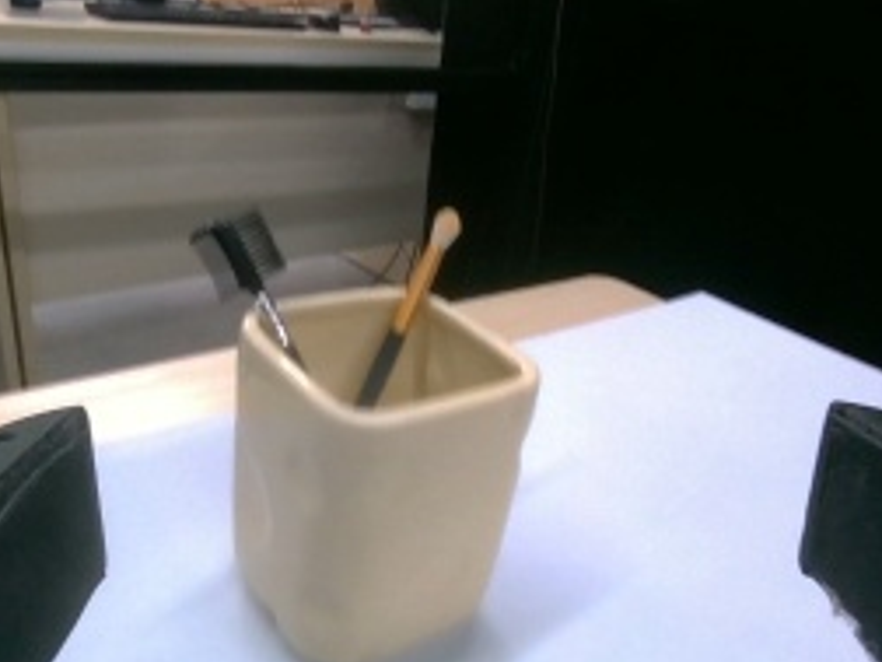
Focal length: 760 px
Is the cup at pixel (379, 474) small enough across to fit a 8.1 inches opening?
yep
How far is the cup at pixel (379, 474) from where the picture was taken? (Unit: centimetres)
roughly 21.4 centimetres
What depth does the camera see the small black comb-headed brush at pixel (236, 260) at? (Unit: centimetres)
roughly 24.9 centimetres
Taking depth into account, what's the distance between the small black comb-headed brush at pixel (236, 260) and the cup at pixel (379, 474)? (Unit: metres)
roughly 0.088 metres
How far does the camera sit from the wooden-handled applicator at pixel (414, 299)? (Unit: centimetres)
roughly 28.3 centimetres
